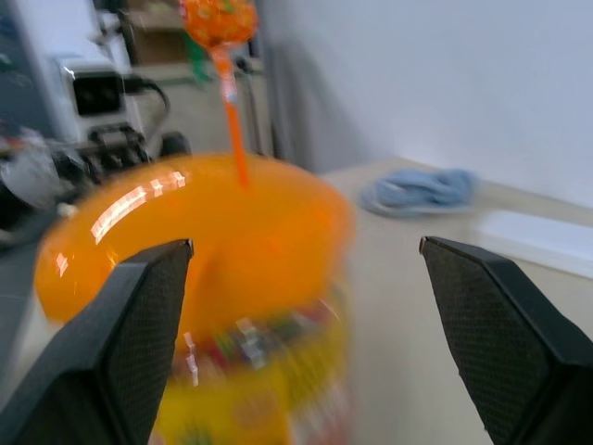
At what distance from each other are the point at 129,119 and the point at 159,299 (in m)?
0.302

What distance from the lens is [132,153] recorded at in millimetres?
331

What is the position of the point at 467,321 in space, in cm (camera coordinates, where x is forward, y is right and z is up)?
(7.8, 3.9, -2.2)

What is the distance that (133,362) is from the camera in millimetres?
64

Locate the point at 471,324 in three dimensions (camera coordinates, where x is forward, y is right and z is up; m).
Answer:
(0.077, 0.039, -0.023)

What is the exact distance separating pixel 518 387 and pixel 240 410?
0.102 metres

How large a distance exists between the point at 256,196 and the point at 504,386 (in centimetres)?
9.7

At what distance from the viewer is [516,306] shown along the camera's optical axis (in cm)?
6.4

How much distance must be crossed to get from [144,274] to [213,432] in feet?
0.318

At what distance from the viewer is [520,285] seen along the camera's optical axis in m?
0.068

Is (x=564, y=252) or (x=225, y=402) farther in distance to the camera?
(x=564, y=252)

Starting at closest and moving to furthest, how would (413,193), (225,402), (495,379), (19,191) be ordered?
(495,379), (225,402), (19,191), (413,193)

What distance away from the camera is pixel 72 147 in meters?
0.321

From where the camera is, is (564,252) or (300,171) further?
(564,252)

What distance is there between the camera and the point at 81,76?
299 mm

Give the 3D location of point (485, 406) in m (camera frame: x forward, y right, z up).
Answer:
(0.072, 0.040, -0.038)

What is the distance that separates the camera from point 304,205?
0.449 ft

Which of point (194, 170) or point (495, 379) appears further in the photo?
point (194, 170)

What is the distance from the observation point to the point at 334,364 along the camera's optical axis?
0.491 ft

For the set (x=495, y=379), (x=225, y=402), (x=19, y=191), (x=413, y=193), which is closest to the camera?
(x=495, y=379)

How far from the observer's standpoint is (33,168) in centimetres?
35.4

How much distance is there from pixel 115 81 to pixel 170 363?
0.990 feet

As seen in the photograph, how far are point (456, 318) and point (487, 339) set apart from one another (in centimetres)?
1.3
